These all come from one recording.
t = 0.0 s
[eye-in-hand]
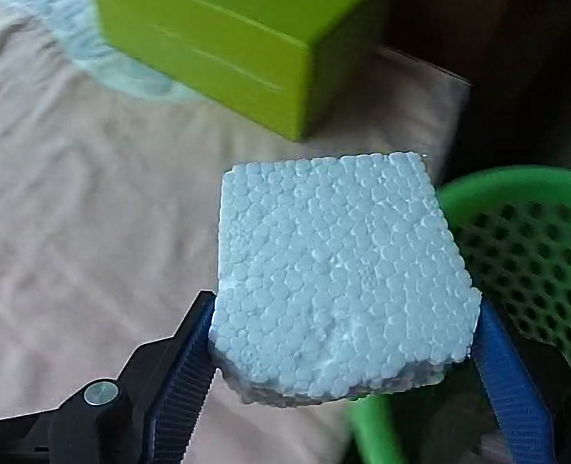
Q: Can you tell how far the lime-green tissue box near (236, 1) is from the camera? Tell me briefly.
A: Close to 26.3 cm.
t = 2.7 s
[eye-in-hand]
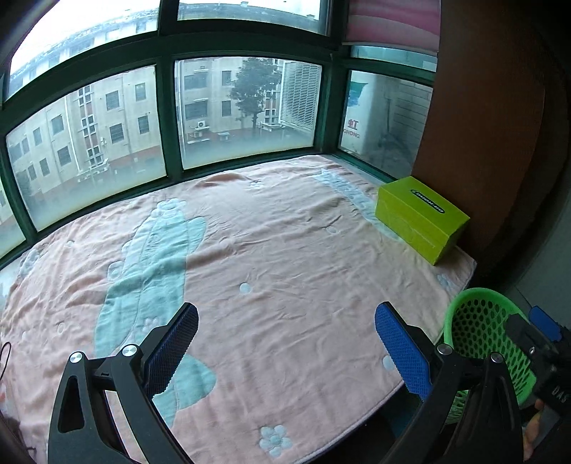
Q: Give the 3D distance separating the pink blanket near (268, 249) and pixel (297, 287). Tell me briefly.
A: Just about 10.1 cm.
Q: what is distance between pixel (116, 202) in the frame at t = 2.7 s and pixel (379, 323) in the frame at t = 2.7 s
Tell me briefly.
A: 72.0 cm or so.
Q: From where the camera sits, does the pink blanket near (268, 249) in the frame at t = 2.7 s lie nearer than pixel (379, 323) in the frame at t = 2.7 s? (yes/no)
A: no
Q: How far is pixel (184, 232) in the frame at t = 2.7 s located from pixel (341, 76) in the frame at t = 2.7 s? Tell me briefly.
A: Roughly 81.2 cm.
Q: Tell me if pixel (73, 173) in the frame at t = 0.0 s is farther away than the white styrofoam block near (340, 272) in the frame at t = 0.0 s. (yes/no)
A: yes
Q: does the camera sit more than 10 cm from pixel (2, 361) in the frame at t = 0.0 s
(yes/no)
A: yes
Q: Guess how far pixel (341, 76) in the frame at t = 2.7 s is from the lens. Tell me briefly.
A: Approximately 67.0 cm.
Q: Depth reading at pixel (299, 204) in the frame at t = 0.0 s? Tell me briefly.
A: I'd say 11.7 cm.
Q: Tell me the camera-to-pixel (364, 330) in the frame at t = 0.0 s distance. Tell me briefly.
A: Around 10.2 cm.
